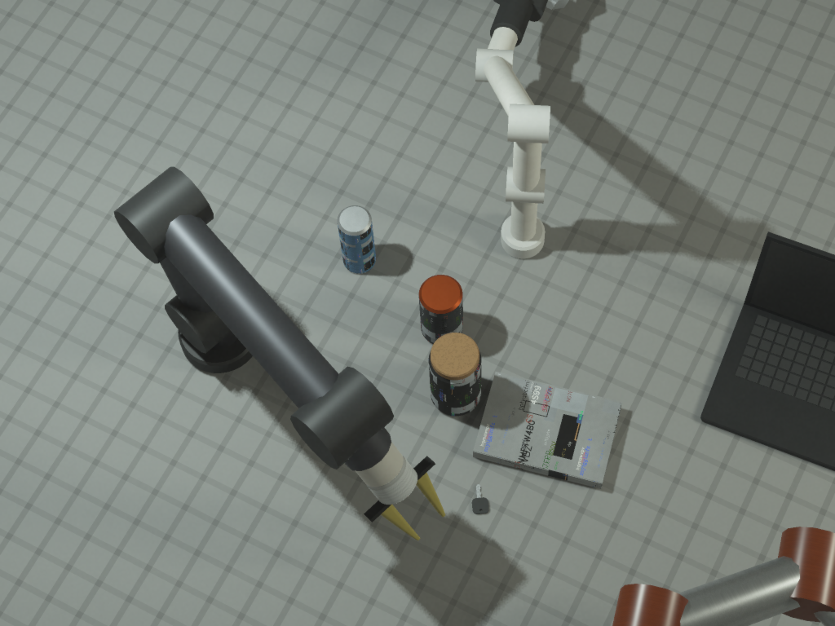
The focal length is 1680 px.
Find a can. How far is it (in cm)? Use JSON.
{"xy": [356, 239], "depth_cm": 257.1}
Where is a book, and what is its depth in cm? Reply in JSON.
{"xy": [547, 429], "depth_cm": 252.6}
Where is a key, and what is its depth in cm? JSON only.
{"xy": [479, 503], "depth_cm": 249.9}
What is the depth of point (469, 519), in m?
2.492
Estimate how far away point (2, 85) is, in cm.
285.6
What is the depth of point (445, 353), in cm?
245.0
